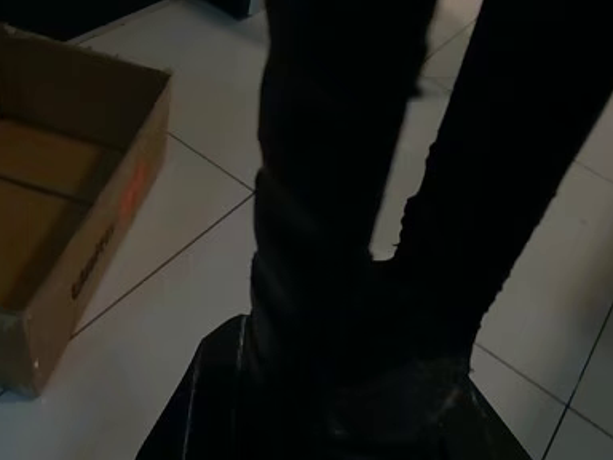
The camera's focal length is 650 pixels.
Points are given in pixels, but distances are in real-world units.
The spot at column 146, row 93 and the spot at column 427, row 435 sit about 94 cm from each other.
The vector from the spot at column 130, row 230 to the spot at column 26, row 393 has a length of 28 cm.
The nearer to the camera, of the spot at column 24, row 356 and the spot at column 130, row 230, is the spot at column 24, row 356.
Going straight from the spot at column 39, row 388 to the spot at column 117, row 211 covers 24 cm.
Ranking the spot at column 39, row 388 and the spot at column 427, row 435 by depth, the farther comes out as the spot at column 39, row 388.
Measured from the camera, the spot at column 26, row 393 is 76 cm away.
Along the camera's viewing axis, the spot at column 146, row 93 is 95 cm out.
Looking through the camera, the spot at column 117, row 211 is about 84 cm away.
